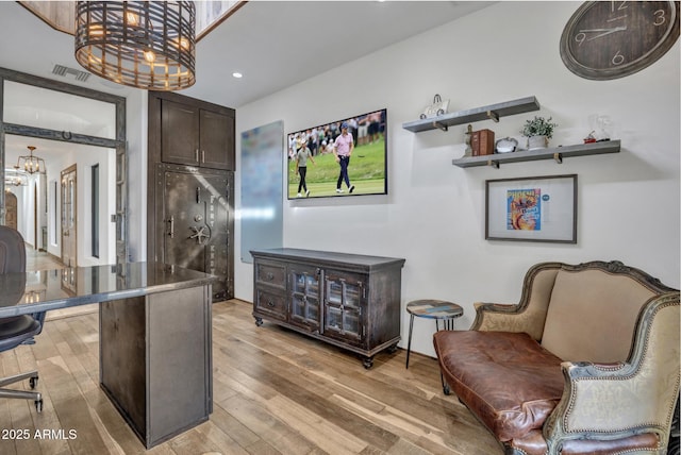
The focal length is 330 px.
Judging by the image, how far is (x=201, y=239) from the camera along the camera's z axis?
4.50 meters

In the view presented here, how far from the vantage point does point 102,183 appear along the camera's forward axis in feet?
18.1

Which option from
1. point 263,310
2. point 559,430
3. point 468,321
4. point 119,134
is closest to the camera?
point 559,430

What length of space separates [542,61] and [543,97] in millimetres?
258

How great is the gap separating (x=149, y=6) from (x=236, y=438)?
2.30 metres

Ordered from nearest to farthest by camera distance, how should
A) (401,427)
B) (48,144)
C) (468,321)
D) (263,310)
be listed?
(401,427), (468,321), (263,310), (48,144)

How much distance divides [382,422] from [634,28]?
9.22 feet

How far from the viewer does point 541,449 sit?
1341 mm

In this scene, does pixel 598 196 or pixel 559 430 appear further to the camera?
pixel 598 196

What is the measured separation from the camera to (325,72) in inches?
144

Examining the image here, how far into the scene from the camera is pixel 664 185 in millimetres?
1881

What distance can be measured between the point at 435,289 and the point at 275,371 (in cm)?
149

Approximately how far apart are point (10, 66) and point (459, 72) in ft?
15.2

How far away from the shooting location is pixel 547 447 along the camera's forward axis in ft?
4.40

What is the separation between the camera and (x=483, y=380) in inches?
59.4

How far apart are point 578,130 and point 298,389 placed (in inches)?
103

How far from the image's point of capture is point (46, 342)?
3.08 meters

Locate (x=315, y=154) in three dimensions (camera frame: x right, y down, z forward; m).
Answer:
(-0.28, -0.82, 3.68)

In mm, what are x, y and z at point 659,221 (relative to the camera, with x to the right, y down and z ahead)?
(1866, -34, 1903)

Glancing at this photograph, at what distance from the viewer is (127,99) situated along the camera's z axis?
172 inches

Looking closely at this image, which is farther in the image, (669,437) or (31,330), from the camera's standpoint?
(31,330)

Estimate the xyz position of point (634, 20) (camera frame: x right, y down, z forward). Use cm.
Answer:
(177, -124, 195)

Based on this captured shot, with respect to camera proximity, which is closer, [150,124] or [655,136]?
[655,136]
